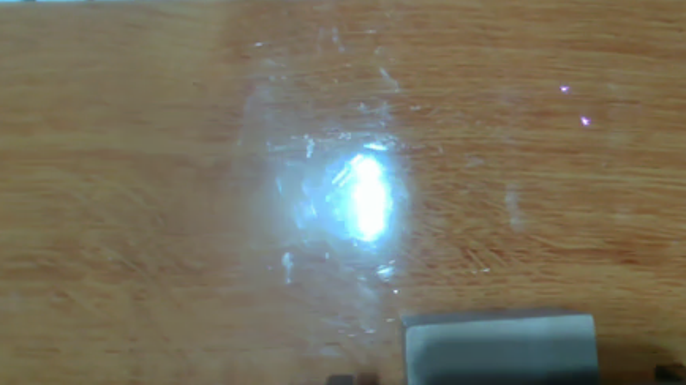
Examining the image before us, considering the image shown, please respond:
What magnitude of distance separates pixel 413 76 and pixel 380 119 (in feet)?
0.072

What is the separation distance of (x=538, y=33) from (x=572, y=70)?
20mm

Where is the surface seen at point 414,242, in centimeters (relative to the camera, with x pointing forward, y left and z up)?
(28.0, -2.8, -2.0)

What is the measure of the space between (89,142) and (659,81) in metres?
0.229

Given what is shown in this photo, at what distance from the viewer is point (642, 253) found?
0.274m

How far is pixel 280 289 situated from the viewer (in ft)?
0.922

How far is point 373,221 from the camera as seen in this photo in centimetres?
28.2

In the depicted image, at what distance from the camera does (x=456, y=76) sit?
286 mm

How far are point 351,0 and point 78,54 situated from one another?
113 mm

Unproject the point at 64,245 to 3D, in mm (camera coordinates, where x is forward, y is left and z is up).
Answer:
(288, 110, -21)

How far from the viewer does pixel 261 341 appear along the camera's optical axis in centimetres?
27.9

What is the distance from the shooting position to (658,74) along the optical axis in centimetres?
28.2

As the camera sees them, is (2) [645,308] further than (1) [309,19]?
No

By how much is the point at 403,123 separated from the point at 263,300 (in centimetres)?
9.0

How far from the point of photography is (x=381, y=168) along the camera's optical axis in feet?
0.932

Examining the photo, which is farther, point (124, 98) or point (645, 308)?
point (124, 98)

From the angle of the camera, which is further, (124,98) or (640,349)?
(124,98)

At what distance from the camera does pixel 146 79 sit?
29.4 cm

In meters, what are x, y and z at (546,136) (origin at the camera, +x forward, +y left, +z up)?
(0.281, -0.081, 0.022)

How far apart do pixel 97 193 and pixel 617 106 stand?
21.0 centimetres

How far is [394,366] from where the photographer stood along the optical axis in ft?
0.902
